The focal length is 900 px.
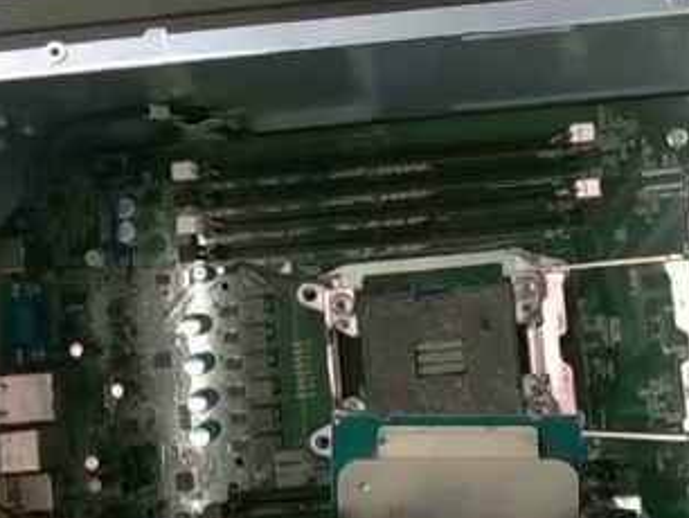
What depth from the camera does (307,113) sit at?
0.335 metres

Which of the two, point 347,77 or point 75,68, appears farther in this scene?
point 347,77

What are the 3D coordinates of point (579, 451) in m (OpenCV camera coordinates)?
(0.044, 0.036, 0.167)

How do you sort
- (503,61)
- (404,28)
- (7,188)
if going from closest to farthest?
(404,28) < (503,61) < (7,188)

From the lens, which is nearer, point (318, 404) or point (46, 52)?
point (46, 52)

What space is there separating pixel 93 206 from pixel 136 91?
0.083 metres

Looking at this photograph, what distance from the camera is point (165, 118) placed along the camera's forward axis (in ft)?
1.031

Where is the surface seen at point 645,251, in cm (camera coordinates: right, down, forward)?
(11.4, -0.3, 33.3)

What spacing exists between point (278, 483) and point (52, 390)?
0.289 feet

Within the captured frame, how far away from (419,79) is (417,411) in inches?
5.02

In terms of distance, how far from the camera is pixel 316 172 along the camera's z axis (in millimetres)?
343

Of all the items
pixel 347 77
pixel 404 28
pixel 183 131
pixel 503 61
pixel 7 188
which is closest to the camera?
pixel 404 28

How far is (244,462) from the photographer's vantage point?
1.130 ft

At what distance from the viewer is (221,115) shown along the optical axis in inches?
13.03

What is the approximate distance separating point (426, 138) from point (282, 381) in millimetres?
107

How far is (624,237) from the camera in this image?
1.096 feet

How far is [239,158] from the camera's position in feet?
1.129

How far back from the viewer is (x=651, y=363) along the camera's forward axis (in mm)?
333

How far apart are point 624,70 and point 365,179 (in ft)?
0.343

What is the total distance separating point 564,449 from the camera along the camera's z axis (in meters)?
0.168

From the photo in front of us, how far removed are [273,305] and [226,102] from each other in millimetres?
80

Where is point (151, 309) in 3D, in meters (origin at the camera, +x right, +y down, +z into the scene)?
(-0.073, 0.019, 0.348)

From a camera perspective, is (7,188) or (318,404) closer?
(7,188)
